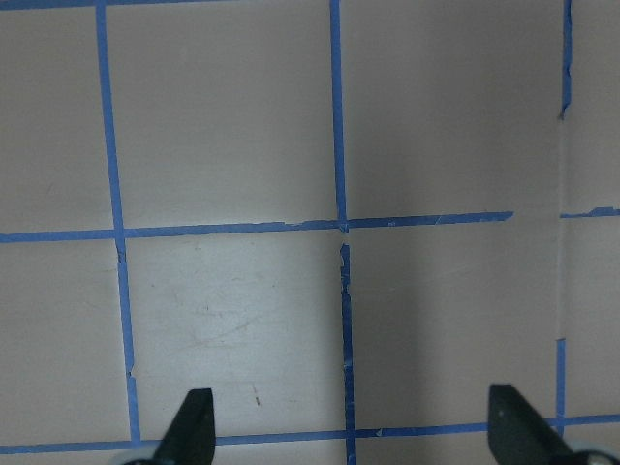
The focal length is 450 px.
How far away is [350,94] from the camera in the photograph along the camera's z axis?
46.5 centimetres

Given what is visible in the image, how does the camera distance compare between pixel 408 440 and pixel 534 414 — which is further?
pixel 408 440

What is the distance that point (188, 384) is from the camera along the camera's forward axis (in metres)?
0.502

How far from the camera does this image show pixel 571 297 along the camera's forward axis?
0.500 m

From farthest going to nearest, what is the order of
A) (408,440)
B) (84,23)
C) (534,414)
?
(408,440)
(84,23)
(534,414)

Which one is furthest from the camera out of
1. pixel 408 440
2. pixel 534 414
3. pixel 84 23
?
pixel 408 440

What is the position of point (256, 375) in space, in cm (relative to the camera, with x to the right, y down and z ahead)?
(-6.8, 16.0, 50.3)

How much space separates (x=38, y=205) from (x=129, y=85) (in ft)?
0.520

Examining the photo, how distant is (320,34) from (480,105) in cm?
18.0

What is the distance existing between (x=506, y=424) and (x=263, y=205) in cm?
37.3

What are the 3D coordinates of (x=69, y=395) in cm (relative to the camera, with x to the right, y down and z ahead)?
(-27.5, 18.2, 50.0)

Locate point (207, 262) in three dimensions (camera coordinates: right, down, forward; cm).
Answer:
(-11.8, 3.3, 48.5)

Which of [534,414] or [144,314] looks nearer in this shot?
[534,414]

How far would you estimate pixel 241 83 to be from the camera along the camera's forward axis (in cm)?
46.1

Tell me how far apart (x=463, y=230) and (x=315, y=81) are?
221 millimetres

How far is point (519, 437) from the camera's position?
0.125 metres

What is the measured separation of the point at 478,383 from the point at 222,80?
1.409 feet

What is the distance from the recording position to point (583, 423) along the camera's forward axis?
1.705ft

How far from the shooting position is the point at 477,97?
1.538 feet

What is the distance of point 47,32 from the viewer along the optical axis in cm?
44.8

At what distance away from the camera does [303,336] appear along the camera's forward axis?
0.499m

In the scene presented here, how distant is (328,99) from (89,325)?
35.2 centimetres

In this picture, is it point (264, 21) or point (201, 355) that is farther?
point (201, 355)
